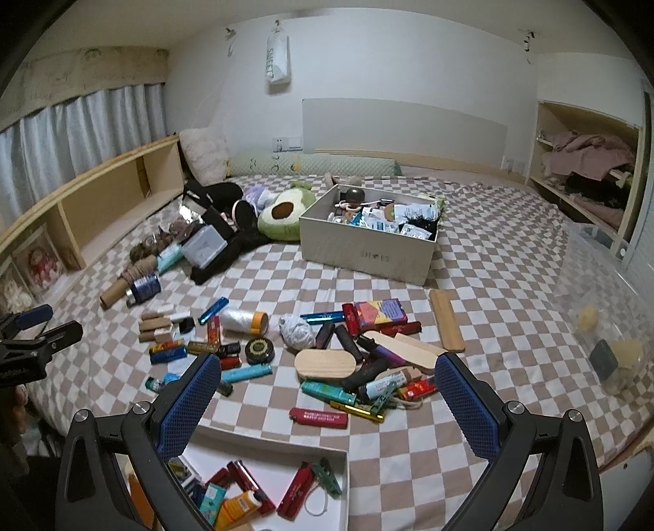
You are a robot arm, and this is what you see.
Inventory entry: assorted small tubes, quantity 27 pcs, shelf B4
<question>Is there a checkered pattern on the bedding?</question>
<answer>Yes, it is checkered.</answer>
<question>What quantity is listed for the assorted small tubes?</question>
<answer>27 pcs</answer>
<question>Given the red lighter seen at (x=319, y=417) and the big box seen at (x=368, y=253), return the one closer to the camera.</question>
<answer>red lighter</answer>
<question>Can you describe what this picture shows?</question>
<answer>A wide-angle view past an open gripper shows a bed with a checkered cover, scattered with many small items, a plush toy and boxes of more items.</answer>
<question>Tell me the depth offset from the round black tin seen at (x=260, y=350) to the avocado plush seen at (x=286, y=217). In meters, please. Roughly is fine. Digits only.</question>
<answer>0.27</answer>
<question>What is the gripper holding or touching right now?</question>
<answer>The gripper's jaws are open and it isn't holding anything.</answer>
